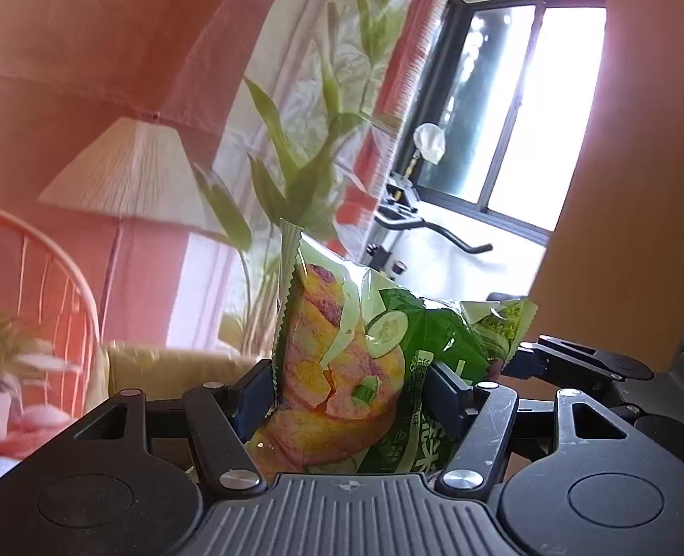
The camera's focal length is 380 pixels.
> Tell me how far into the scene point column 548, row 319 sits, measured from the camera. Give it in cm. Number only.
58.0
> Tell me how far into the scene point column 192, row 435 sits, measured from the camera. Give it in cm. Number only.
7.3
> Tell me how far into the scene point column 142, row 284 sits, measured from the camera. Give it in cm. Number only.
46.1
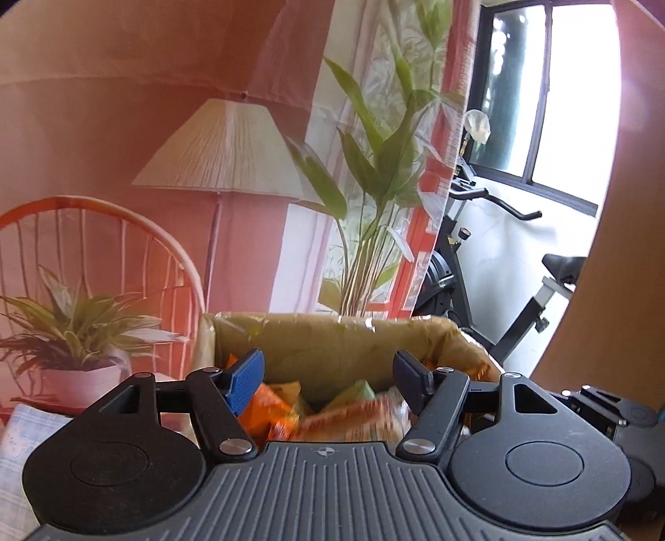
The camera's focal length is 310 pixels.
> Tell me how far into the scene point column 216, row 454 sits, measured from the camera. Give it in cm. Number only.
5.6
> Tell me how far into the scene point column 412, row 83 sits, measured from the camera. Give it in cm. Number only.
45.2
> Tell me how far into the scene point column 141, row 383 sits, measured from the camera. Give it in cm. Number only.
8.1
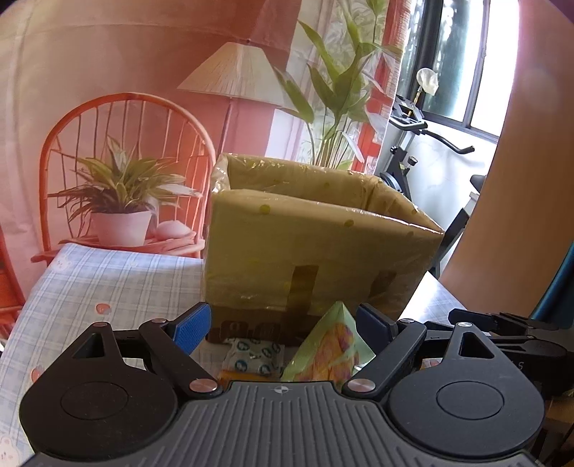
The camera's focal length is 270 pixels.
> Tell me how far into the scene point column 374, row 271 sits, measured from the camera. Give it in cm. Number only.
31.2
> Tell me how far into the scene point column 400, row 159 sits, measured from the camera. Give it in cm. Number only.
131.8
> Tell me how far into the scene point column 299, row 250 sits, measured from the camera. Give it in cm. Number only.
28.1
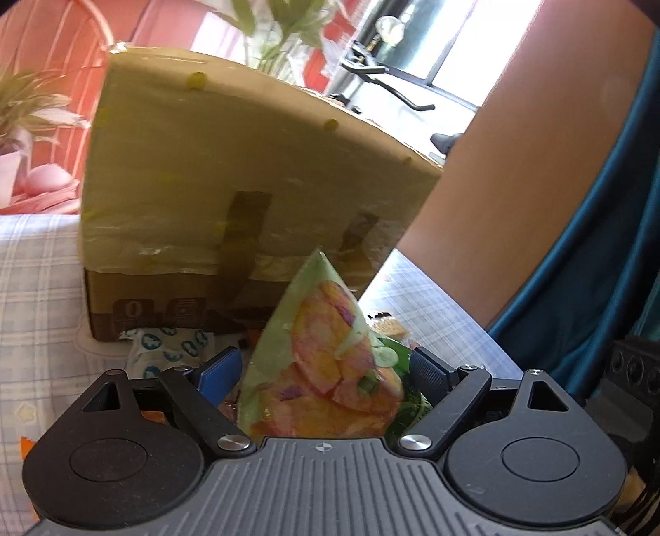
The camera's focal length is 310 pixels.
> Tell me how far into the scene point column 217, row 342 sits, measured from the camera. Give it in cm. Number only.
26.4
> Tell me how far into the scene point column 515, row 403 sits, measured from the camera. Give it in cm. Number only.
6.9
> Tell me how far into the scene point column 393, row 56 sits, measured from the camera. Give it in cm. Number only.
146.1
